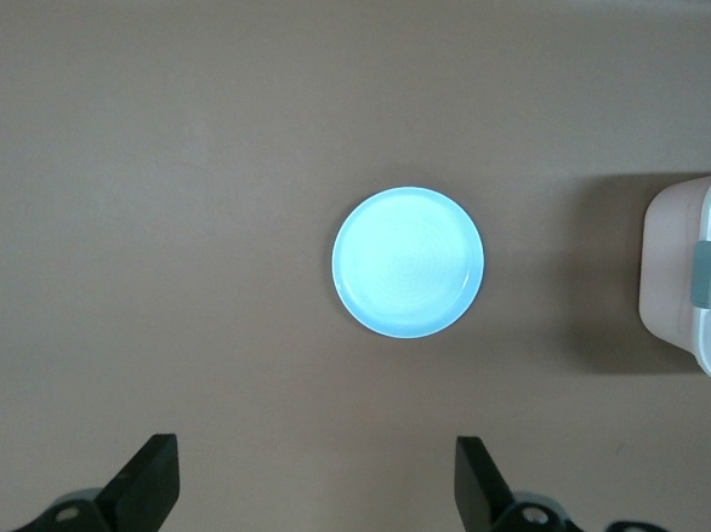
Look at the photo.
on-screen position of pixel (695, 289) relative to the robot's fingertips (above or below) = Above.
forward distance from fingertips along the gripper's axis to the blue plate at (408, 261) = 43.1cm.
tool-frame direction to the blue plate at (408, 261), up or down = Up.
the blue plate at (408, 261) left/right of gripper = Right.
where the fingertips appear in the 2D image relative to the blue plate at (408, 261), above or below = Below.
